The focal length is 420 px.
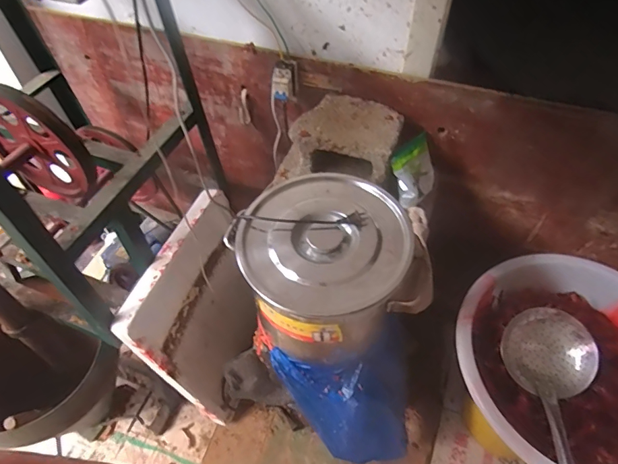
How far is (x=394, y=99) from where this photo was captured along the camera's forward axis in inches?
38.39

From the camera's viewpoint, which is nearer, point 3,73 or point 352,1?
point 352,1

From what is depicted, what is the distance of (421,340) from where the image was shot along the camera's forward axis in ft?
4.18

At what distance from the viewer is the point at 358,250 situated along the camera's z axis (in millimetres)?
763

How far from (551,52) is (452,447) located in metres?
1.20

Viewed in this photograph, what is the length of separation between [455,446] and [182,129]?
118.7cm

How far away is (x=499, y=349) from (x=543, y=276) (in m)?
0.25

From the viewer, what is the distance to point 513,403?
3.067ft

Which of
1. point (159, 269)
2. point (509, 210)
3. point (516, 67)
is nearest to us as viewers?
point (159, 269)

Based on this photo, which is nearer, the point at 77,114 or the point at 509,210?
the point at 509,210

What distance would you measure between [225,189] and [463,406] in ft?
3.23

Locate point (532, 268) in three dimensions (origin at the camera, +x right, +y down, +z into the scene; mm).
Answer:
(568, 93, 1074)

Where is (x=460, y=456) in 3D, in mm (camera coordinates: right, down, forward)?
(449, 664, 1255)

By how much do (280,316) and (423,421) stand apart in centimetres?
80.6

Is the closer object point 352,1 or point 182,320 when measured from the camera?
point 352,1

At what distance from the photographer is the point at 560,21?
116.0 centimetres

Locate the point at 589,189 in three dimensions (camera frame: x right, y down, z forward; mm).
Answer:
(662, -100, 1000)

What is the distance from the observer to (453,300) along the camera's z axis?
1.25 meters

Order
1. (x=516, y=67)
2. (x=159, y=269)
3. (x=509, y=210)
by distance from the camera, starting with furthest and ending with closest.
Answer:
(x=516, y=67), (x=509, y=210), (x=159, y=269)

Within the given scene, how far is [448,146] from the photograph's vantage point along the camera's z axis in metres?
1.02

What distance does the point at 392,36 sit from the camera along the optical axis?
909mm

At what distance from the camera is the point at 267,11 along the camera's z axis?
0.98 meters

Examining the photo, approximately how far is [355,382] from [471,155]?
60.1 centimetres
